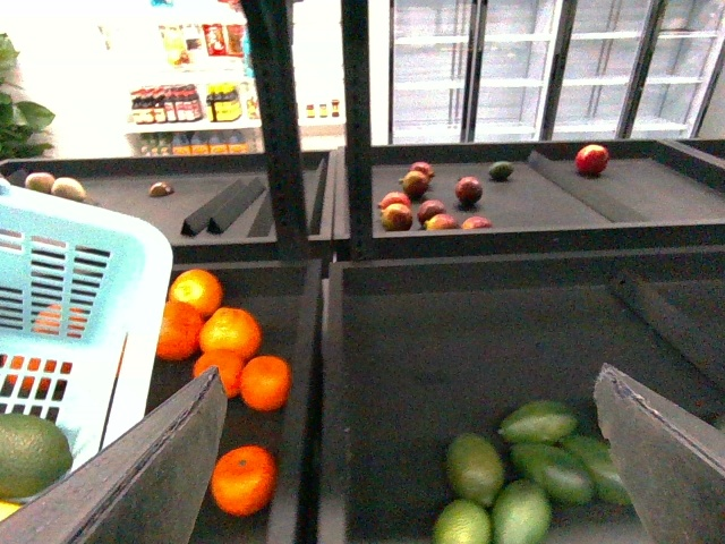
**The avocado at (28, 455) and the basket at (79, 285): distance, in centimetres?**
14.0 cm

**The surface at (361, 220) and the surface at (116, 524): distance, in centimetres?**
78.3 cm

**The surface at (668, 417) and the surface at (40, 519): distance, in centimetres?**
10.0 cm

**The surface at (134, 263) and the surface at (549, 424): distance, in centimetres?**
52.2 cm

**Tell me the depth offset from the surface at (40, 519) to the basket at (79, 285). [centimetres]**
33.5 cm

